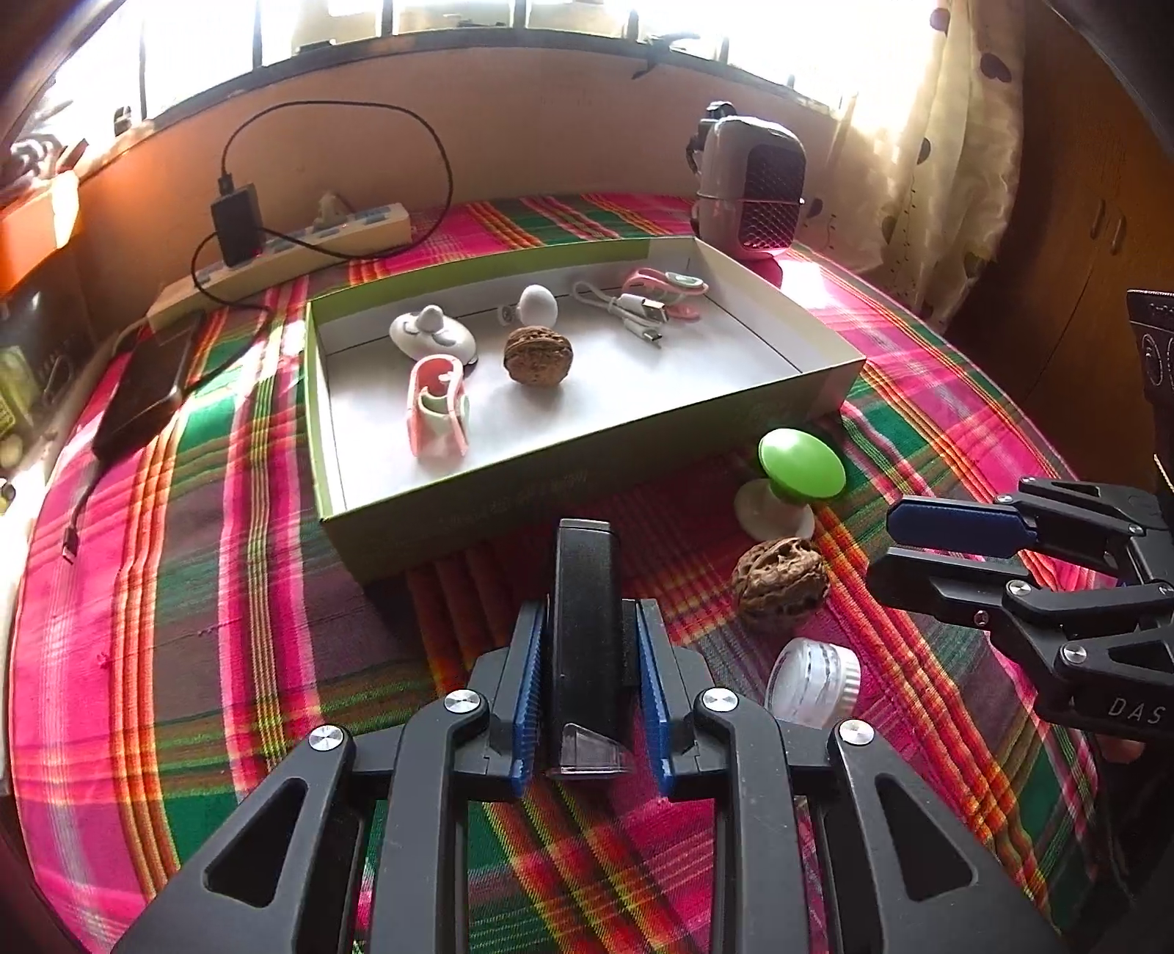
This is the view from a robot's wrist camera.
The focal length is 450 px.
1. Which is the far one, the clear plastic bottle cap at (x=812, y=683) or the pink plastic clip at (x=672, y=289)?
the pink plastic clip
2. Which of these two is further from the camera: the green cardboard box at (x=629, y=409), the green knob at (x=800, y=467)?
the green cardboard box
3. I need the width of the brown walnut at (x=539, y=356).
2.9 cm
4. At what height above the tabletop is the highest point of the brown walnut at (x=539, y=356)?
2.7 cm
